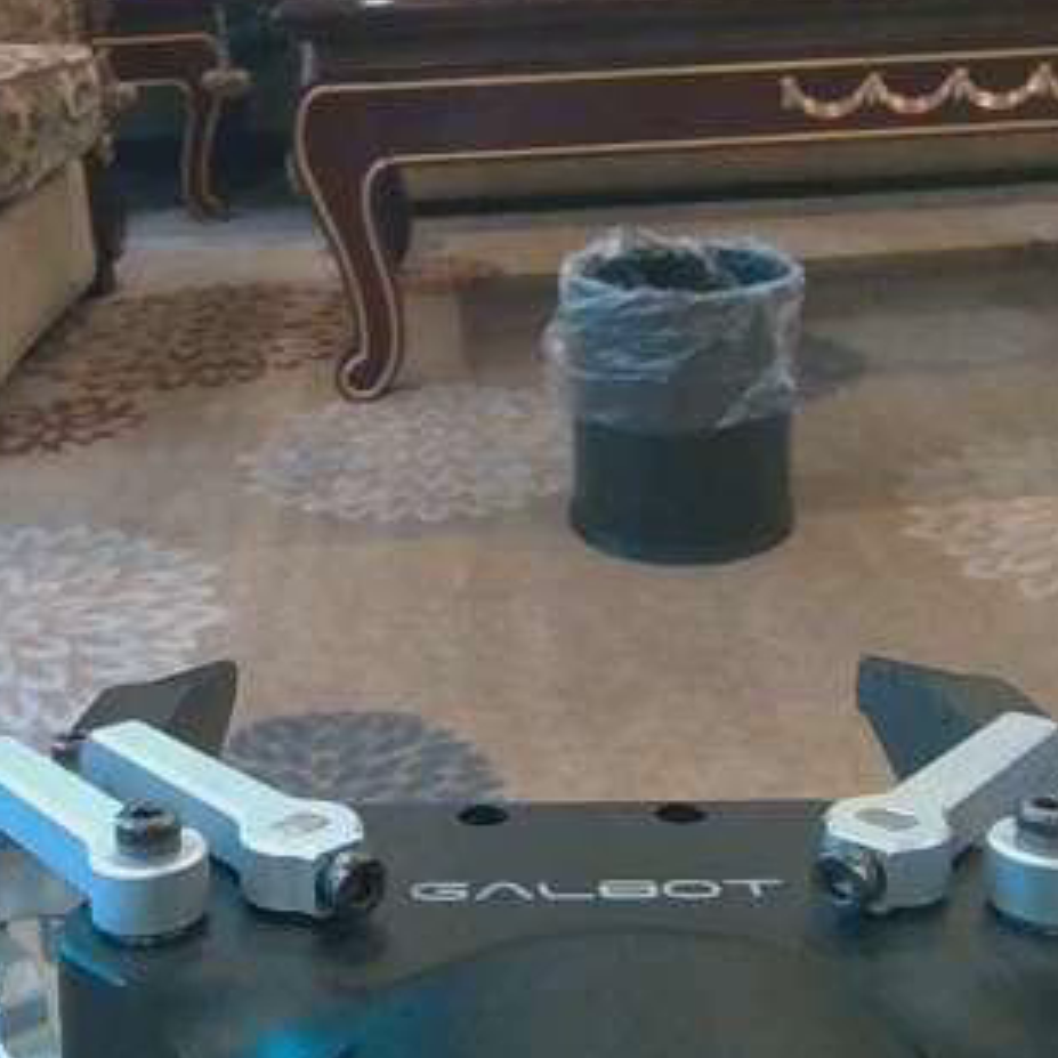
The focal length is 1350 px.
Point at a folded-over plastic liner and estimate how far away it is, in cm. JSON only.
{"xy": [669, 340], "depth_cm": 121.1}
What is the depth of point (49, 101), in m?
1.816
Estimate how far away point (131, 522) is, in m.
1.432
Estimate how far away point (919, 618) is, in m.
1.154
